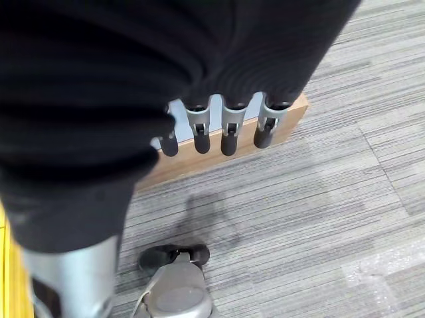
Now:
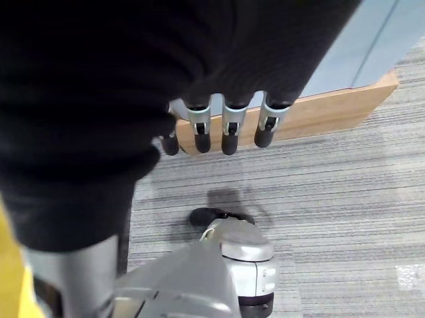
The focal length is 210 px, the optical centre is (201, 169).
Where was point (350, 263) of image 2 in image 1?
[302, 271]
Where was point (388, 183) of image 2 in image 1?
[321, 188]
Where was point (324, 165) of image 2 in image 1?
[264, 181]
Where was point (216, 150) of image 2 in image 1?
[160, 182]
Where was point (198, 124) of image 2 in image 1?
on the gripper
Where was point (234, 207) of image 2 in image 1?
[187, 238]
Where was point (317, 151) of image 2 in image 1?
[256, 168]
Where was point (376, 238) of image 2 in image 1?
[319, 242]
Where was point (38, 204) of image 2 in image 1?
on the gripper
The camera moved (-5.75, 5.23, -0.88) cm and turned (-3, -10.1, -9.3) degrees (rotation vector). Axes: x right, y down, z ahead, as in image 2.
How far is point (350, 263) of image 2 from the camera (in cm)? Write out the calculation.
Match in image 1: (302, 271)
Lens distortion: small
Corrected for the turn = (302, 271) rotated by (3, 10.1, 9.3) degrees = (329, 286)
Disparity in y = 286 - 263 = 23 px
Pixels from centre = 286 - 169 = 117 px
Depth = (focal length * move down - pixels from centre * move ahead) / disparity = (210 * 5.23 - 117 * (-0.88)) / 23 = (1098.3 - (-102.96)) / 23 = 1201.26 / 23 = 52.2 cm
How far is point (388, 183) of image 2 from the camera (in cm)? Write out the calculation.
Match in image 1: (321, 188)
Lens distortion: small
Corrected for the turn = (321, 188) rotated by (3, 10.1, 9.3) degrees = (370, 203)
Disparity in y = 203 - 183 = 20 px
Pixels from centre = 203 - 169 = 34 px
Depth = (focal length * move down - pixels from centre * move ahead) / disparity = (210 * 5.23 - 34 * (-0.88)) / 20 = (1098.3 - (-29.92)) / 20 = 1128.22 / 20 = 56.4 cm
